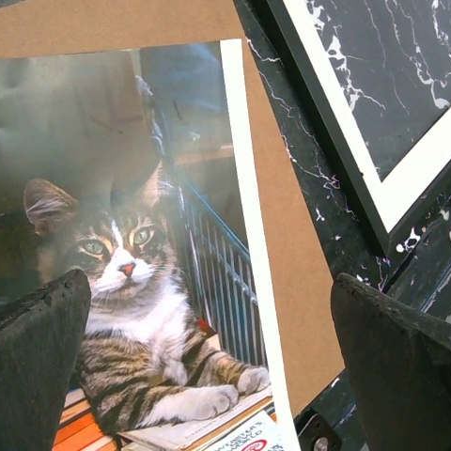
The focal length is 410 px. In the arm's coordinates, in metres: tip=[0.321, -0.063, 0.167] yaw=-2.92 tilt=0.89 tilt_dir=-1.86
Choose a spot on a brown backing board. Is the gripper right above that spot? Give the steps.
Brown backing board: at (38, 27)
Spot straight below the gripper: (97, 229)
Gap right in the picture ≈ -0.032 m
Gap up in the picture ≈ 0.125 m
Picture right, in the arm's axes = (cos(yaw), sin(yaw)) = (cos(-2.92), sin(-2.92)) = (-0.976, -0.220)
Picture up, in the arm's axes = (-sin(yaw), cos(yaw)) = (0.220, -0.976)
Move = gap right * picture right + gap up * picture up = -0.032 * (-0.976, -0.220) + 0.125 * (0.220, -0.976) = (0.059, -0.115) m
Target = tip + move = (0.321, -0.063) + (0.059, -0.115) = (0.380, -0.178) m
Distance to move = sqrt(0.059^2 + (-0.115)^2) = 0.129 m
Lined up (within 0.02 m)? 0.129 >= 0.02, so no
